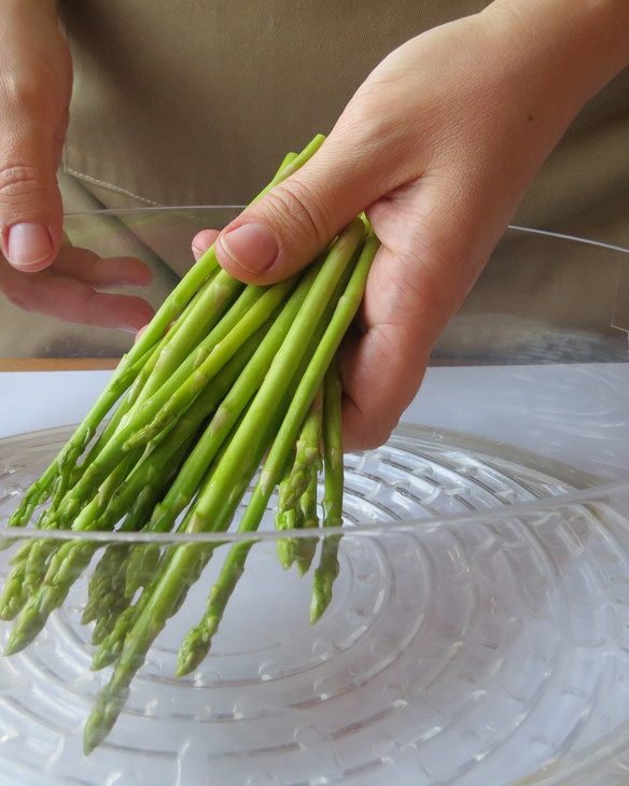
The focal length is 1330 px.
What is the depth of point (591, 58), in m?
0.45
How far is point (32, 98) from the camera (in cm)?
48.0
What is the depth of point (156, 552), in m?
0.31
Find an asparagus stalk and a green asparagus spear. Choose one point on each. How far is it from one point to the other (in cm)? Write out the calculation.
Asparagus stalk: at (236, 469), depth ≈ 36.3 cm
Green asparagus spear: at (277, 462), depth ≈ 36.5 cm
Gap across the image ≈ 1.1 cm
Depth gap = 36.5 − 36.3 = 0.2 cm
Total distance = √(gap across the image² + depth gap²) = √(1.1² + 0.2²) = 1.1 cm
